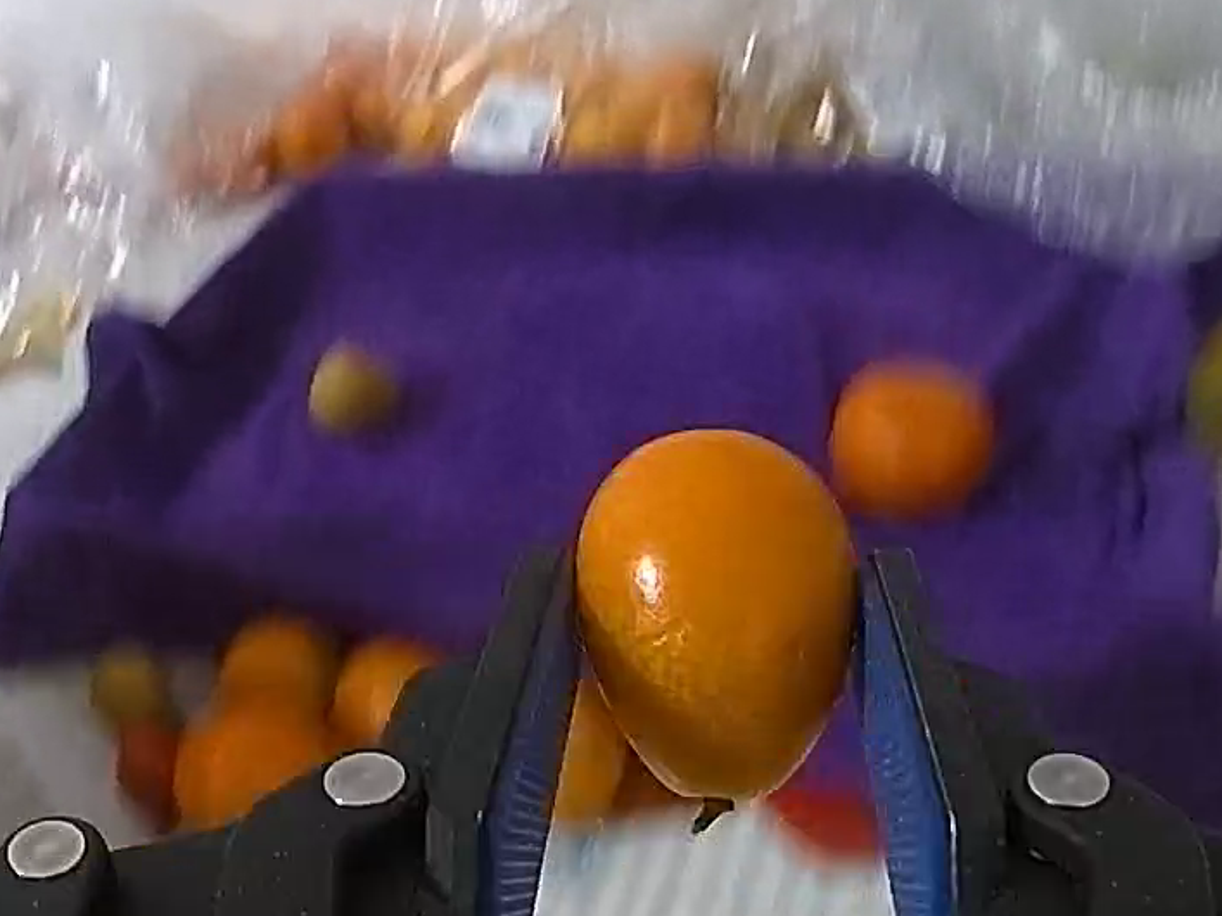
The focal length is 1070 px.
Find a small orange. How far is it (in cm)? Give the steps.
Position in the image: (911, 429)
Opposite edges: (830, 440), (994, 440)
Span in pixels = 994 - 830 = 164 px
Physical span: about 4.2 cm
Depth = focal length * physical span / span in pixels = 1070 * 4.2 / 164 = 27.4 cm
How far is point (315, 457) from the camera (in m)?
0.33
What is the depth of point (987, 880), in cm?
7.0
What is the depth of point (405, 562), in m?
0.28
